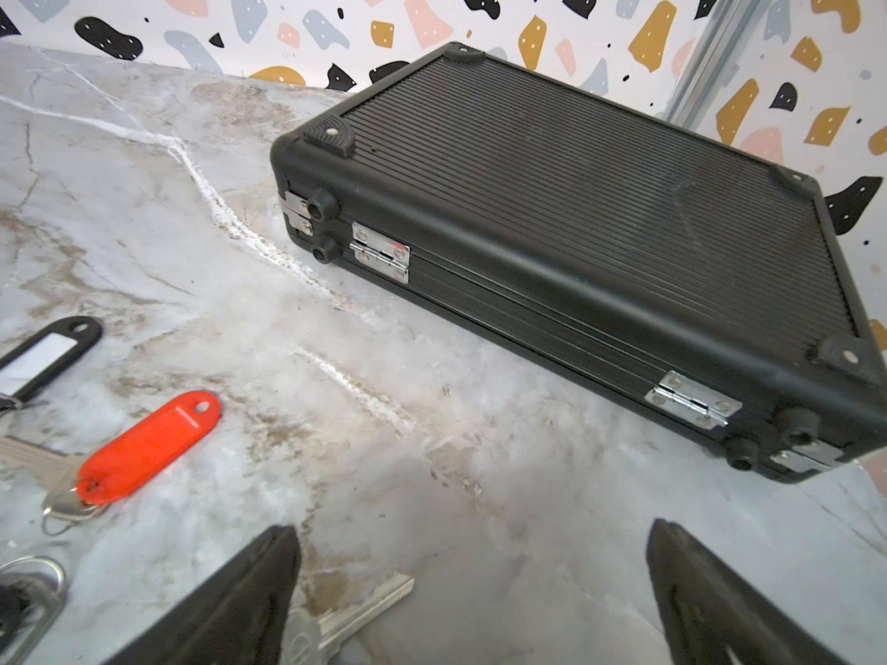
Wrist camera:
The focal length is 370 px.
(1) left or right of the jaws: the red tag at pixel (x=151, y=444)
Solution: The answer is left.
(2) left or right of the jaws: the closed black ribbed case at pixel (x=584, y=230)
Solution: The answer is right.
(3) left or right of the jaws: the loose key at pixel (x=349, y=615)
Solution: The answer is left.
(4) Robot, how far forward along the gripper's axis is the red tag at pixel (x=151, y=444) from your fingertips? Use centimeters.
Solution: Approximately 4.9 cm.
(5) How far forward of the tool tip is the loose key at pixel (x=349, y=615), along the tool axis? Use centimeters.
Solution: The loose key at pixel (x=349, y=615): 1.1 cm.
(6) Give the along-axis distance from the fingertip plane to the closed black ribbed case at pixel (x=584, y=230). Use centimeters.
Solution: Something like 11.7 cm.
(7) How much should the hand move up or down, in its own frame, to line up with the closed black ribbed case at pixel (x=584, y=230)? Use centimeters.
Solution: Shift 4.8 cm up.
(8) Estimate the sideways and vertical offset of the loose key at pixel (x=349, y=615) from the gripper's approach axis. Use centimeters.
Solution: Move 4.4 cm left and 5.1 cm down.
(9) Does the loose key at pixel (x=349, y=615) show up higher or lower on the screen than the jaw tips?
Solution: In the picture, the loose key at pixel (x=349, y=615) appears lower than the jaw tips.
